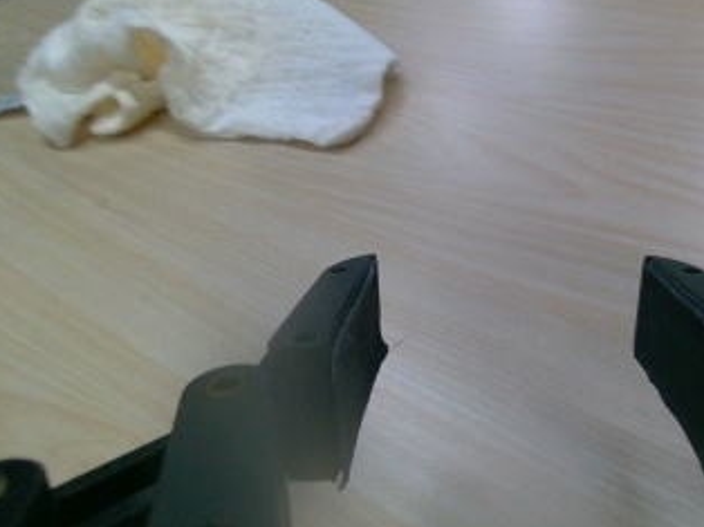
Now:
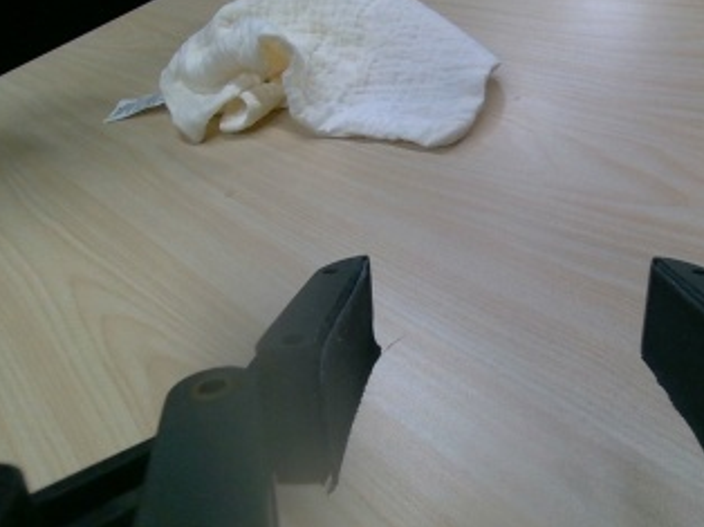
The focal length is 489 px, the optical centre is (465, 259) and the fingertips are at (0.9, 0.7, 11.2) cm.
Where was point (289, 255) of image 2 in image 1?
[169, 269]
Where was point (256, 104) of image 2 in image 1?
[133, 104]
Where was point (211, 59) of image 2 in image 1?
[78, 54]
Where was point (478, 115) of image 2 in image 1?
[376, 112]
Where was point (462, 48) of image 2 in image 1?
[359, 43]
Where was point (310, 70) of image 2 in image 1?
[196, 67]
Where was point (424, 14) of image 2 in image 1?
[319, 8]
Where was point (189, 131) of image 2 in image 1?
[54, 135]
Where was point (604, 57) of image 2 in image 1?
[502, 52]
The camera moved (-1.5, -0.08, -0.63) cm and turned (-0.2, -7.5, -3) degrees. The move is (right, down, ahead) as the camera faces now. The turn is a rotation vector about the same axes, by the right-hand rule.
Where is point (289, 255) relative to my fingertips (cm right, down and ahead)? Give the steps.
In image 1: (169, 269)
Lens distortion: small
With the camera's turn undone = (169, 269) rotated by (0.2, 7.5, 3) degrees = (250, 254)
Parallax in x = 250 - 289 = -39 px
Pixels from centre = 250 - 465 = -215 px
Depth = (focal length × move right - pixels from centre × move ahead) / parallax = (489 × (-1.5) - (-215) × (-0.63)) / (-39) = (-733.5 - 135.45) / (-39) = -868.95 / (-39) = 22.3 cm
Right of the camera = (x - centre x) × depth / focal length = (289 - 465) × 22.3 / 489 = -8.0 cm
Down from the camera = (y - centre y) × depth / focal length = (255 - 259) × 22.3 / 489 = -0.2 cm
Offset = (right, down, depth) - fingertips = (-8.0, -0.2, 22.3) - (0.9, 0.7, 11.2) = (-8.9, -0.9, 11.1) cm
Would the fingertips close on that exact spot? no
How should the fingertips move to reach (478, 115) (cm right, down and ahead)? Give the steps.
In image 1: (376, 112)
Lens distortion: small
With the camera's turn undone = (376, 112) rotated by (0.2, 7.5, 3) degrees = (449, 109)
Parallax in x = 449 - 478 = -29 px
Pixels from centre = 449 - 465 = -16 px
Depth = (focal length × move right - pixels from centre × move ahead) / parallax = (489 × (-1.5) - (-16) × (-0.63)) / (-29) = (-733.5 - 10.08) / (-29) = -743.58 / (-29) = 25.6 cm
Right of the camera = (x - centre x) × depth / focal length = (478 - 465) × 25.6 / 489 = 0.7 cm
Down from the camera = (y - centre y) × depth / focal length = (115 - 259) × 25.6 / 489 = -7.5 cm
Offset = (right, down, depth) - fingertips = (0.7, -7.5, 25.6) - (0.9, 0.7, 11.2) = (-0.2, -8.2, 14.4) cm
Would the fingertips close on that exact spot? no
